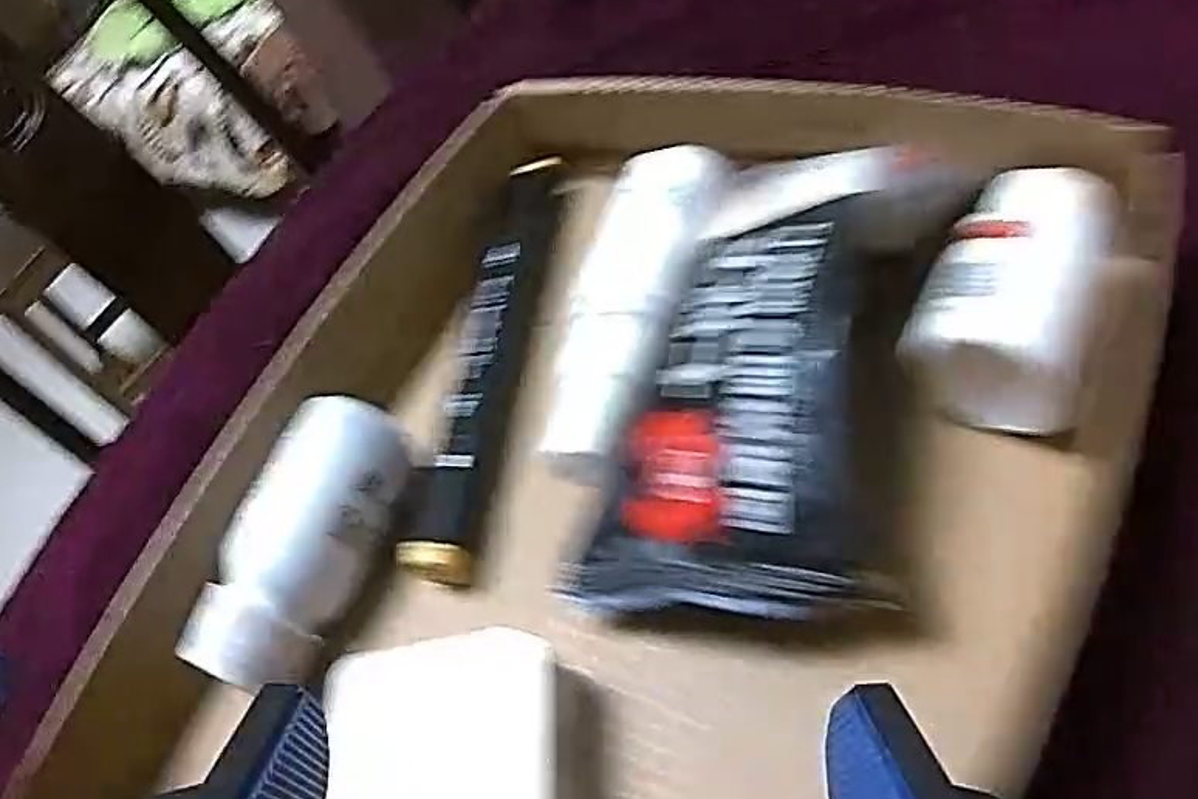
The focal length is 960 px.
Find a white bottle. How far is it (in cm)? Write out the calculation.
Pixel: (304, 531)
Endpoints: (224, 683), (381, 409)
Apparent size = √((381 − 224)² + (683 − 409)²) = 316 px
Physical size ≈ 8.0 cm
Depth = focal length × physical size / apparent size = 960 × 8.0 / 316 = 24.3 cm
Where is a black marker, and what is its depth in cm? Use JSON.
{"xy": [489, 361], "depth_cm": 25.1}
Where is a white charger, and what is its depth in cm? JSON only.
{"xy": [458, 748], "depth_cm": 17.9}
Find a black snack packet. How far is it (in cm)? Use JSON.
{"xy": [745, 408], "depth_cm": 18.1}
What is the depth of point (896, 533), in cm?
19.2
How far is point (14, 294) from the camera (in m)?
1.296
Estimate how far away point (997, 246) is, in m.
0.180
